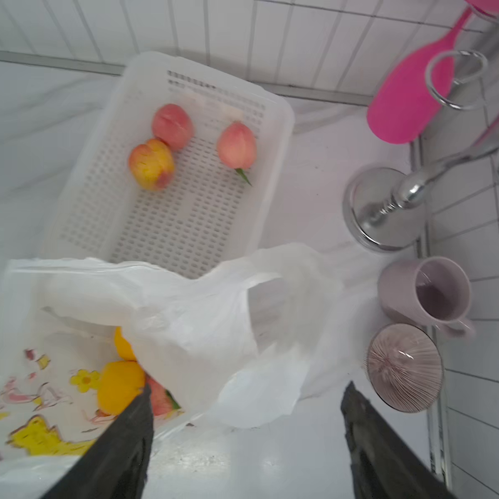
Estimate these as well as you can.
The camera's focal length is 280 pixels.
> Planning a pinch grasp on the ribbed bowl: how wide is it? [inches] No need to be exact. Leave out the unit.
4
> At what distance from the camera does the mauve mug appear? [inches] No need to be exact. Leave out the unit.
17
